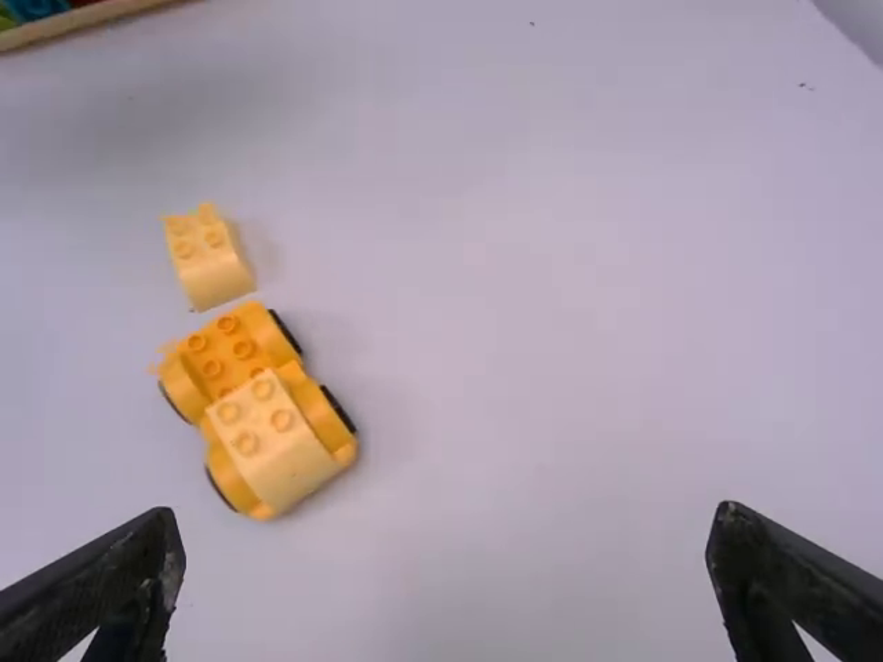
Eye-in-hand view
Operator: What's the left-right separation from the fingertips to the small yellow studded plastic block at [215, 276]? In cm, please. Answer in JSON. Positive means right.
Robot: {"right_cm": -11.6}
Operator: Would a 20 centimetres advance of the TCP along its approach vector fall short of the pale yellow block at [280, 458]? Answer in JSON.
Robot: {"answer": false}
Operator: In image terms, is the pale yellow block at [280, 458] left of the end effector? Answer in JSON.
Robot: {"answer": true}
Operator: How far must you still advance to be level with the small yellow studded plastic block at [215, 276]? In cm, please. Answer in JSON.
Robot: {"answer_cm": 18.8}
